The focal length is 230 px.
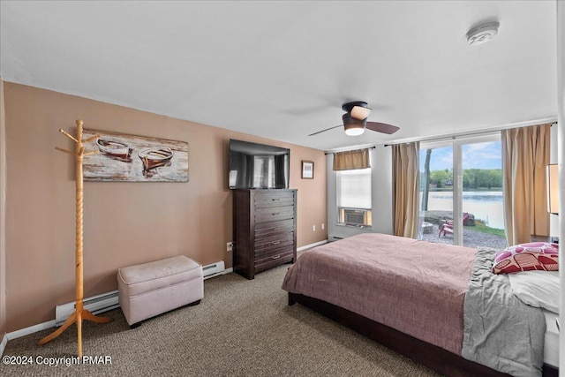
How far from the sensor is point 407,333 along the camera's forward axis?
5.80 ft

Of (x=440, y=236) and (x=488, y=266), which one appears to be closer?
(x=488, y=266)

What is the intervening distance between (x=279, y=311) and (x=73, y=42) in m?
2.91

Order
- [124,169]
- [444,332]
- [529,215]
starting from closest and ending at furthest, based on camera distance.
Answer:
[444,332] < [124,169] < [529,215]

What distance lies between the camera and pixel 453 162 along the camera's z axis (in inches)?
154

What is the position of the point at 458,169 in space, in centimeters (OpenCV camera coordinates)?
(303, -32, 388)

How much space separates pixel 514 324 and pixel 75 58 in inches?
140

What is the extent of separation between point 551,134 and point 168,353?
513 cm

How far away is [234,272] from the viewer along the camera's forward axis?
12.1 feet

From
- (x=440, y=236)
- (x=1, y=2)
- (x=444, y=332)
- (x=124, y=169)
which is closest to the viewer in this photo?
(x=1, y=2)

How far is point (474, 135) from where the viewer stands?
3623 mm

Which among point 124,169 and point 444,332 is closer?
point 444,332

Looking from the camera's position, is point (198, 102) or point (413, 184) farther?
point (413, 184)

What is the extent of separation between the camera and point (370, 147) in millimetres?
4836

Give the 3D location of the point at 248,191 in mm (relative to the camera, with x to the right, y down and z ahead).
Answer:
(-517, 40, 3428)

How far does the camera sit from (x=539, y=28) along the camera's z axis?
1.32m

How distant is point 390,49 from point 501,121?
2.76m

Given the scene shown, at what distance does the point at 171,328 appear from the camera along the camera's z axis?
221 centimetres

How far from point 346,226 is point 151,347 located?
169 inches

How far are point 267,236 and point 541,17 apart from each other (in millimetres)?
3401

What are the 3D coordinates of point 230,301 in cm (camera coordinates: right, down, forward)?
(-62, 137, 272)

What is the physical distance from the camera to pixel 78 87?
7.17ft

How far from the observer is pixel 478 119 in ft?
10.0
